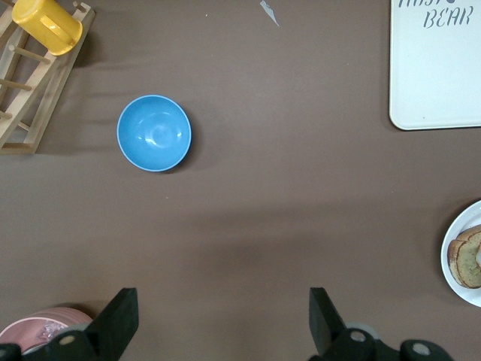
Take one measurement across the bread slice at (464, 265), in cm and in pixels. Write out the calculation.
Physical size ≈ 10.1 cm
Edge pixels: (464, 232), (464, 286)
Apparent size = 286 − 232 = 54 px
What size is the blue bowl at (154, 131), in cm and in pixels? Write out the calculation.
Physical size ≈ 13.6 cm
Edge pixels: (154, 95), (154, 171)
Apparent size = 171 − 95 = 76 px
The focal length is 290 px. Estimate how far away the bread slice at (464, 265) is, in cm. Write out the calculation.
Distance from the camera = focal length × physical size ÷ apparent size = 290 × 10.1 ÷ 54 = 54.2 cm
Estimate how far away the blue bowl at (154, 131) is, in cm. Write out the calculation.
Distance from the camera = focal length × physical size ÷ apparent size = 290 × 13.6 ÷ 76 = 51.9 cm
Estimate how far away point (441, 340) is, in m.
0.590
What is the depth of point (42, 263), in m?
0.615
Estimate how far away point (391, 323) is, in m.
0.591
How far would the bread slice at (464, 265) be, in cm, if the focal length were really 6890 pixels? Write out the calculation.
Distance from the camera = focal length × physical size ÷ apparent size = 6890 × 10.1 ÷ 54 = 1288.7 cm
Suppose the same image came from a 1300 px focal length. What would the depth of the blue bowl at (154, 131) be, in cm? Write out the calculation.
Distance from the camera = focal length × physical size ÷ apparent size = 1300 × 13.6 ÷ 76 = 232.6 cm
